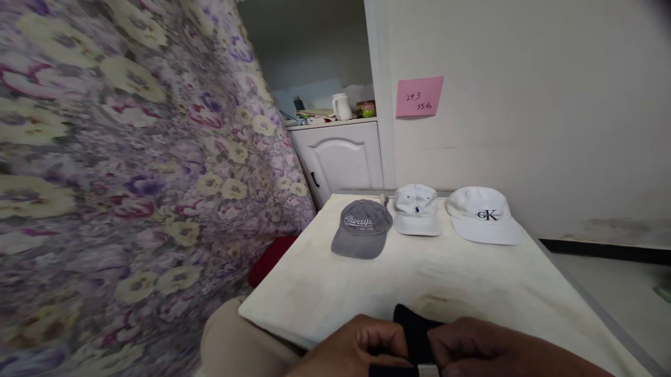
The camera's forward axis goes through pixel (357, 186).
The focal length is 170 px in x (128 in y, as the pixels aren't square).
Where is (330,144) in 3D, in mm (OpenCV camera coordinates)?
(-129, -264, 810)

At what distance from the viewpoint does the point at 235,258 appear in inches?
26.01

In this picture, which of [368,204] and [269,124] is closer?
[368,204]

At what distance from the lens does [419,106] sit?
587 millimetres

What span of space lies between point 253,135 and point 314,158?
0.950ft

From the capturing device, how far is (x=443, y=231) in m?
0.540

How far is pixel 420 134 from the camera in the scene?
67.1 centimetres

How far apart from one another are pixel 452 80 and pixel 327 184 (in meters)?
0.788

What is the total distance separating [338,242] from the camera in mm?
507

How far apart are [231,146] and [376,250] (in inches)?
25.69

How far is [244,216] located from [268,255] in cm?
29.9

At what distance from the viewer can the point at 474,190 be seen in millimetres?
544

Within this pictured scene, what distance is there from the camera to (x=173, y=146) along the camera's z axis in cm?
44.1

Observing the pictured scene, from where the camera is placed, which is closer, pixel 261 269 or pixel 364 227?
pixel 364 227

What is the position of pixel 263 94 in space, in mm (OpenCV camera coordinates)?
(-355, -463, 643)

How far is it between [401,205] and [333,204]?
30.3cm

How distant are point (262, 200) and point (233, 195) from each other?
0.461ft

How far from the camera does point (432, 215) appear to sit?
1.851 feet

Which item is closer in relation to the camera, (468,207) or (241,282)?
(468,207)

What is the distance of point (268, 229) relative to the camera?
0.777 meters

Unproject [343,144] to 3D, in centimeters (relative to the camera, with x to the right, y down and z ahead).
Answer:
(-6.8, -25.7, 78.2)
